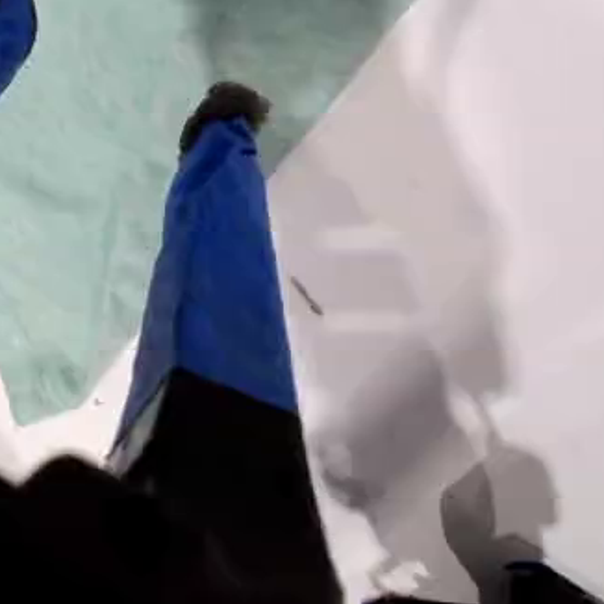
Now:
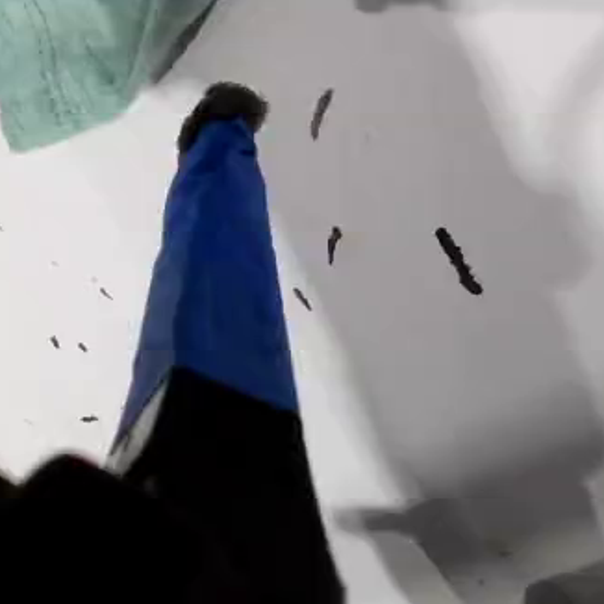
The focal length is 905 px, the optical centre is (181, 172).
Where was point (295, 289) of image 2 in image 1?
hidden
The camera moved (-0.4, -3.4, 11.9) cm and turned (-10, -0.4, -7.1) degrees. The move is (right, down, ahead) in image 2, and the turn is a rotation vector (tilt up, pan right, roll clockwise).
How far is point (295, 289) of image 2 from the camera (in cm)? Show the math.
Match in image 1: hidden, so can't triangulate
Depth by eye ~ 22.0 cm
